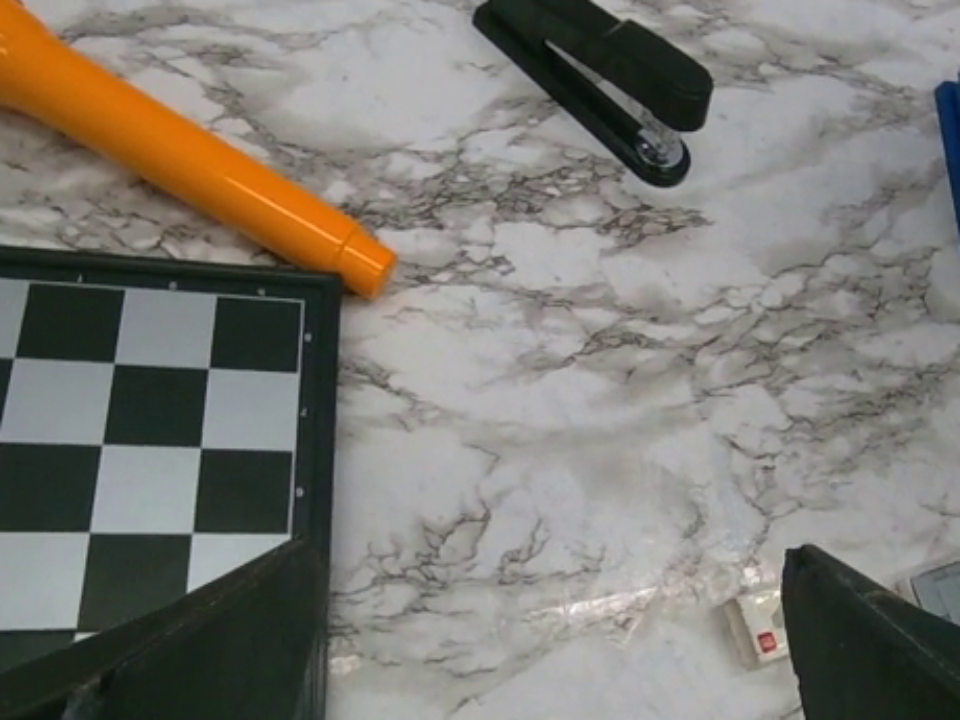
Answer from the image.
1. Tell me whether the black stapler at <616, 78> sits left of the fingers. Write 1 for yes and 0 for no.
0
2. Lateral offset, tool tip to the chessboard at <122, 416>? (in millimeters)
Left 177 mm
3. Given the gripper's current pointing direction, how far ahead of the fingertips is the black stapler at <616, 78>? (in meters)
Approximately 0.350 m
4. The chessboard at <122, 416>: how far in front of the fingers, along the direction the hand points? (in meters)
Approximately 0.138 m
